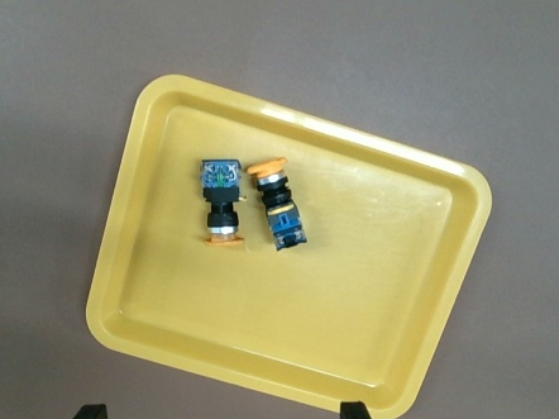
range to the yellow tray at [326, 320] ... 49.3 cm
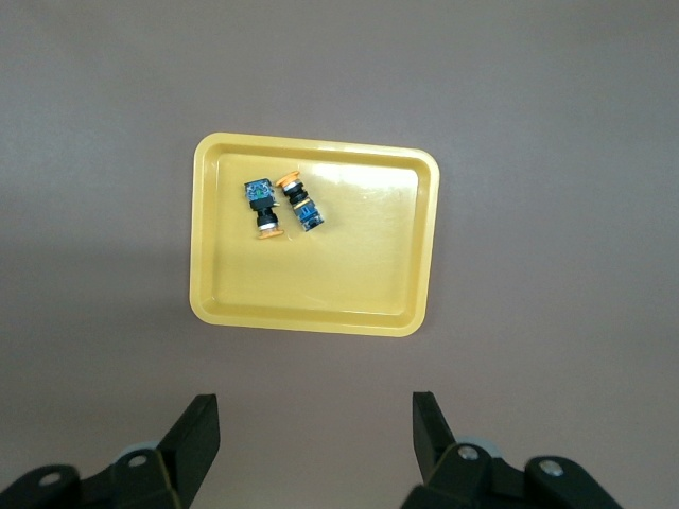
range to the yellow tray at [352, 276] ... 60.1 cm
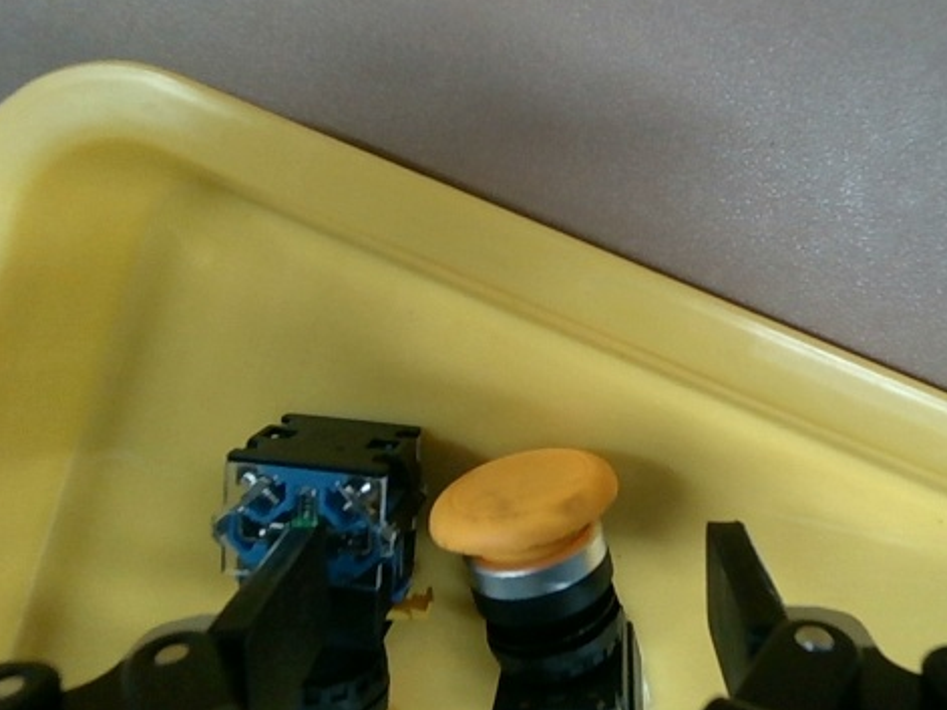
range to the yellow tray at [167, 266] ... 17.6 cm
